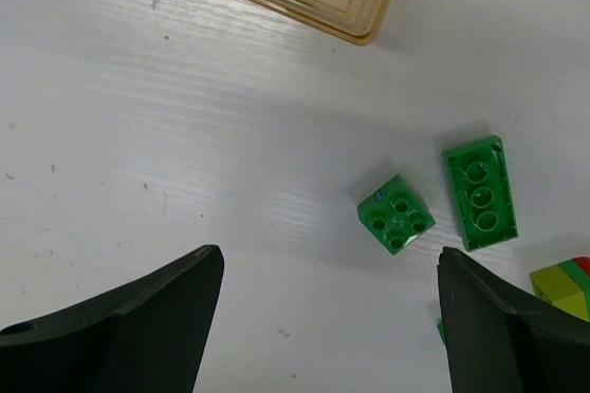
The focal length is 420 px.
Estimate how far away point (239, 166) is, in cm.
23.7
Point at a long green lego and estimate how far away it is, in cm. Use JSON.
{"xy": [481, 192], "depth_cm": 23.8}
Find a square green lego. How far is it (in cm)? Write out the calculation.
Position in the image: (395, 213)
Edge pixels: (375, 191), (414, 239)
Size in pixels = √((414 − 375)² + (239 − 191)²) = 62 px
Physical size ≈ 3.5 cm
Distance = focal length × physical size / size in pixels = 420 × 3.5 / 62 = 23.7 cm
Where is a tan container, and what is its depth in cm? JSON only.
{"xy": [349, 12], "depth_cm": 20.6}
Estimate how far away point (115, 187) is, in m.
0.240
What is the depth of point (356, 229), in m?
0.256
